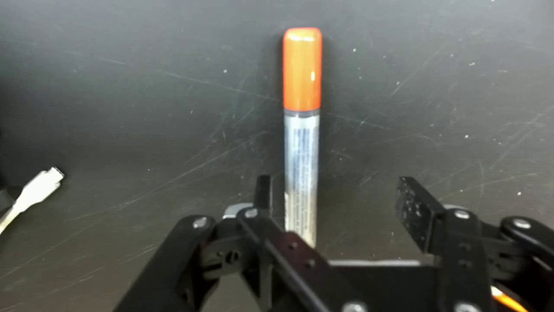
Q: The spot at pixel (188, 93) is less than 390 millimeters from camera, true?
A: Yes
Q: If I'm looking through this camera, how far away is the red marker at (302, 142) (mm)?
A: 159 millimeters
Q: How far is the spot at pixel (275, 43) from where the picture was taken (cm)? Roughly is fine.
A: 15 centimeters
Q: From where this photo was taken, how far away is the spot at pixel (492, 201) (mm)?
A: 192 millimeters
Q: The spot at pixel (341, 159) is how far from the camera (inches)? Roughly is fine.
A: 7 inches
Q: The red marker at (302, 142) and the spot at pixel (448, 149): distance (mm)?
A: 85 millimeters
